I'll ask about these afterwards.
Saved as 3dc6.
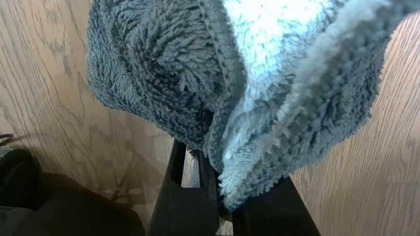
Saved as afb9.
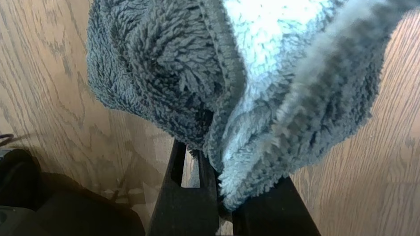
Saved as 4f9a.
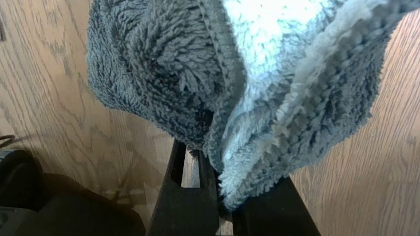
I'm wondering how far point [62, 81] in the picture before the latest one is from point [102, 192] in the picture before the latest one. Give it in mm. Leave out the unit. 234
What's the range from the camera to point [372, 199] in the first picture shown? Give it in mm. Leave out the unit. 593
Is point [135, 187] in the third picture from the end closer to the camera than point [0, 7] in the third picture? no
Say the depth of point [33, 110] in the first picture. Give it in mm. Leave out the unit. 477
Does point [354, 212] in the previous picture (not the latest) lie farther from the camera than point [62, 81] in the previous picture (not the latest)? yes
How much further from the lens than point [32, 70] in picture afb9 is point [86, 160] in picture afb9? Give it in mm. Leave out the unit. 79
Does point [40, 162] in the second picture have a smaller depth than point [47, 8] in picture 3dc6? no
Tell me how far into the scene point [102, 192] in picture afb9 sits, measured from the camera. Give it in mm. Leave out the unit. 559
